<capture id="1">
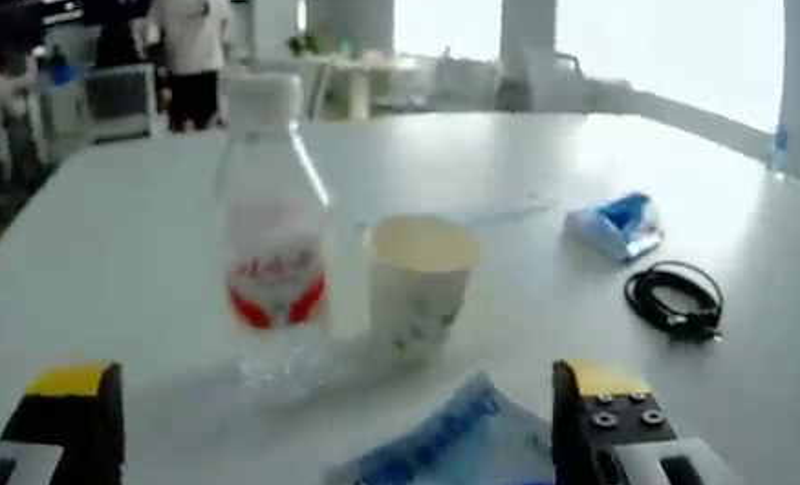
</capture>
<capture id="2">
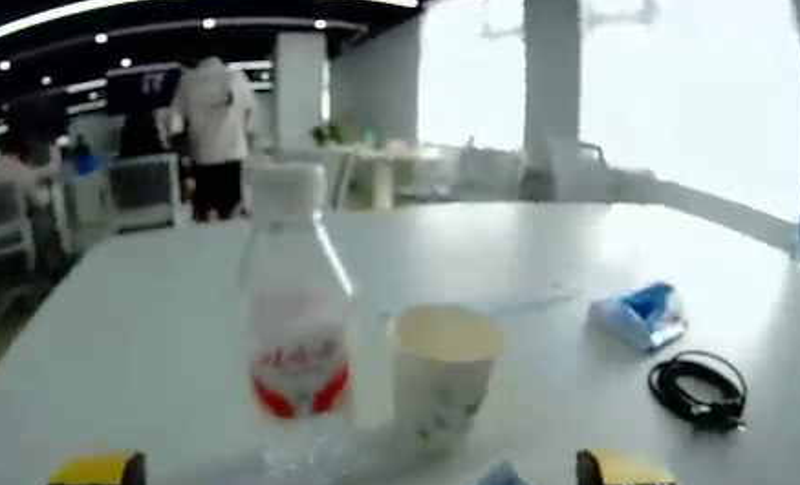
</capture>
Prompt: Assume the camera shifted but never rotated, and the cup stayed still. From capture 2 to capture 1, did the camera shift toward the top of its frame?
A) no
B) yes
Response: A

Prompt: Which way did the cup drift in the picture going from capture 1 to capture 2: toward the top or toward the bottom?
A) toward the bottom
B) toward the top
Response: A

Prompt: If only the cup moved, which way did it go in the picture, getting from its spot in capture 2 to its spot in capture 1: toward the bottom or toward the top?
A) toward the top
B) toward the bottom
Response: A

